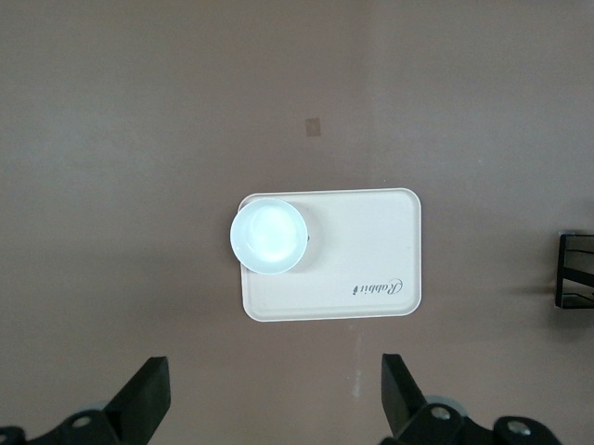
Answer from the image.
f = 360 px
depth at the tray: 62 centimetres
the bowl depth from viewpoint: 59 centimetres
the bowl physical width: 12 centimetres
